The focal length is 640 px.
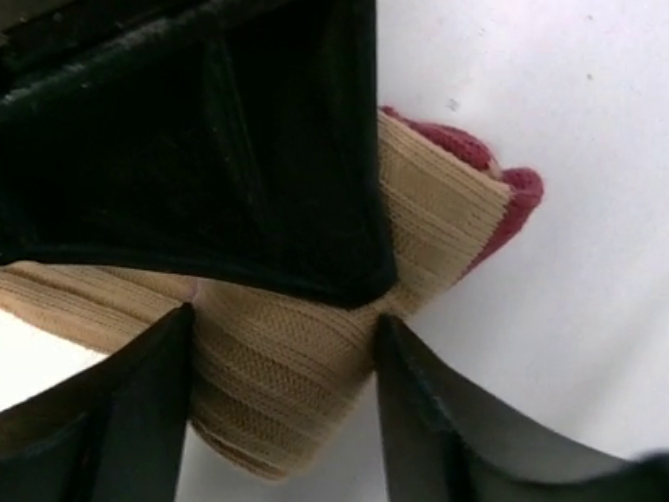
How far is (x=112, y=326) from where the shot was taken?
15.8 cm

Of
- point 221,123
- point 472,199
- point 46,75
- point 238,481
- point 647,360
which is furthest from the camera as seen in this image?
point 647,360

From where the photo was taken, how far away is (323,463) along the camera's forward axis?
0.569ft

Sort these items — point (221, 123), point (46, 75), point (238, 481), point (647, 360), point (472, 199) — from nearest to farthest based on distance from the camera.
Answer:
point (46, 75) < point (221, 123) < point (472, 199) < point (238, 481) < point (647, 360)

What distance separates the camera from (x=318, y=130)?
0.339ft

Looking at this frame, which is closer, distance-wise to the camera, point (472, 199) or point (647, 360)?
point (472, 199)

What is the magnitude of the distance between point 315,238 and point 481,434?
50 millimetres

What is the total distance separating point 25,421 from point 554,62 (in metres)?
0.18

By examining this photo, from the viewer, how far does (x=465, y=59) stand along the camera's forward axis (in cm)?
19.2

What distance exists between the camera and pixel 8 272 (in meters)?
0.15

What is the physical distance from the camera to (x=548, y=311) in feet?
0.61

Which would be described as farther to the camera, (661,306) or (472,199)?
(661,306)

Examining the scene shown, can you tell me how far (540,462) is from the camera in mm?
70

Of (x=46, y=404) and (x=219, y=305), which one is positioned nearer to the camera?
(x=46, y=404)

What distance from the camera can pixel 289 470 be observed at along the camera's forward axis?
5.68 inches

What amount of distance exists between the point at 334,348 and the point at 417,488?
0.05 metres

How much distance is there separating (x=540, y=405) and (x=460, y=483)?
12.8cm

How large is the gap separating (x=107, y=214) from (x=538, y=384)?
13.6 cm

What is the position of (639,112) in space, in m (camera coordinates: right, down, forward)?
(0.094, -0.043, 0.198)

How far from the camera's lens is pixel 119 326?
0.16 meters

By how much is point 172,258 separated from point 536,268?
0.12 m

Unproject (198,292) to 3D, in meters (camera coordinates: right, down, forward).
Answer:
(-0.031, 0.010, 0.145)

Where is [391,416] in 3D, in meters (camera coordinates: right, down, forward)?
(0.011, 0.032, 0.121)
